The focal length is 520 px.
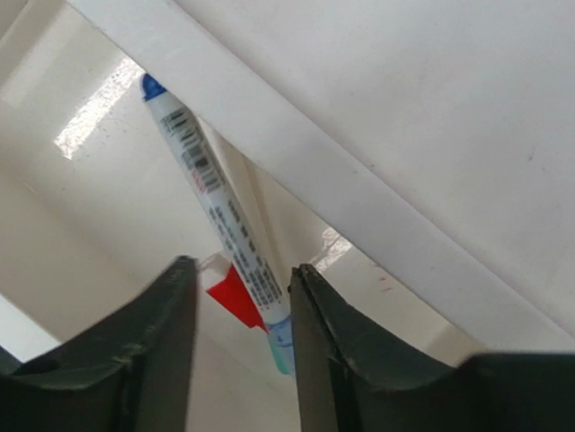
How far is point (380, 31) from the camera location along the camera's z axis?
0.127m

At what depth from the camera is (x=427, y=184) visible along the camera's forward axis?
0.134 meters

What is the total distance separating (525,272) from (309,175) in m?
0.063

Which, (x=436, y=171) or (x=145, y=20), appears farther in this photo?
(x=436, y=171)

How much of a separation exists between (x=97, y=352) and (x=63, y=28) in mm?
164

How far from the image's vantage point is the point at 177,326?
8.9cm

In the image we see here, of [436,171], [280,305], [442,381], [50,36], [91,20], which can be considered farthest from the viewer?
[50,36]

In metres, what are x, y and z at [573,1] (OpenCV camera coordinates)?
(0.069, -0.052, 0.128)

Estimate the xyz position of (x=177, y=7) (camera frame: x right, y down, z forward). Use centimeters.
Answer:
(-2.5, -4.7, 11.4)

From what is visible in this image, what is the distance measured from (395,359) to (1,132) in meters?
0.189

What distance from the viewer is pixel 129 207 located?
0.210 metres

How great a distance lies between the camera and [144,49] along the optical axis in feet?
0.377

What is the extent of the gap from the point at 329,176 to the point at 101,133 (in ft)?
0.393

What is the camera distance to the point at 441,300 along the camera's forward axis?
131 mm

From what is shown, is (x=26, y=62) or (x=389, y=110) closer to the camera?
(x=389, y=110)

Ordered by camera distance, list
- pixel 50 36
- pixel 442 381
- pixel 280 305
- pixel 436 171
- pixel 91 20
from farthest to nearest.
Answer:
pixel 50 36, pixel 280 305, pixel 436 171, pixel 91 20, pixel 442 381

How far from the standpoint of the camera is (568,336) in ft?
0.443

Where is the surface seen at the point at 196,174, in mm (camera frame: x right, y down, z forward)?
(-27, -12, 149)

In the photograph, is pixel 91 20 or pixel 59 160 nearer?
pixel 91 20

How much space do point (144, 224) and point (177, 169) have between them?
0.028 meters

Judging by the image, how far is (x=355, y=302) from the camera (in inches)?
8.88

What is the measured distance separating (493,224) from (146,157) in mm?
133

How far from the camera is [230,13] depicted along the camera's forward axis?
0.122m
